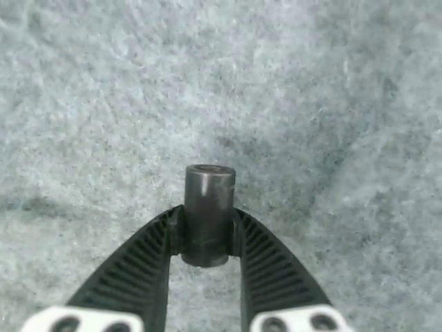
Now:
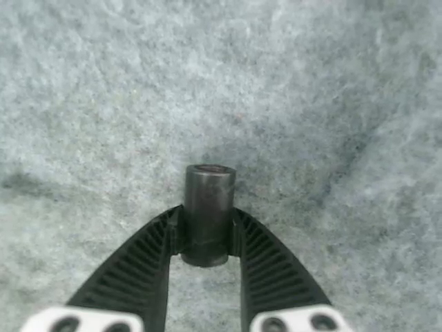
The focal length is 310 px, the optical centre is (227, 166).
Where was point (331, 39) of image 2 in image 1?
[305, 70]
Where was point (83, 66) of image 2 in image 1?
[95, 101]
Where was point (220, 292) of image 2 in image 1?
[220, 301]
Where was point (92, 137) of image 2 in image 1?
[102, 162]
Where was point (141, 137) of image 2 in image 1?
[145, 160]
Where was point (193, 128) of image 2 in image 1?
[190, 150]
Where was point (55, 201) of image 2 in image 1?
[70, 221]
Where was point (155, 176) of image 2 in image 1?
[158, 195]
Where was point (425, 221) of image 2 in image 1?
[403, 226]
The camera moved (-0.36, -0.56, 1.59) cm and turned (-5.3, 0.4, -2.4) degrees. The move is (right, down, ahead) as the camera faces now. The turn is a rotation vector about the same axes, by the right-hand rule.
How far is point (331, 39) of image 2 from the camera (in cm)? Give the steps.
In image 1: (305, 70)
Lens distortion: small
With the camera's turn undone = (305, 70) rotated by (5.3, -0.4, 2.4) degrees = (310, 41)
Parallax in x = 310 - 331 = -21 px
Pixels from centre = 310 - 227 = 83 px
Depth = (focal length * move right - pixels from centre * move ahead) / parallax = (310 * (-0.36) - 83 * 1.59) / (-21) = (-111.6 - 131.97) / (-21) = -243.57 / (-21) = 11.6 cm
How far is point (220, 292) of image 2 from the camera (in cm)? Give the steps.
In image 1: (220, 301)
Lens distortion: small
With the camera's turn undone = (220, 301) rotated by (5.3, -0.4, 2.4) degrees = (213, 268)
Parallax in y = 268 - 292 = -24 px
Pixels from centre = 268 - 166 = 102 px
Depth = (focal length * move down - pixels from centre * move ahead) / parallax = (310 * (-0.56) - 102 * 1.59) / (-24) = (-173.6 - 162.18) / (-24) = -335.78 / (-24) = 14.0 cm
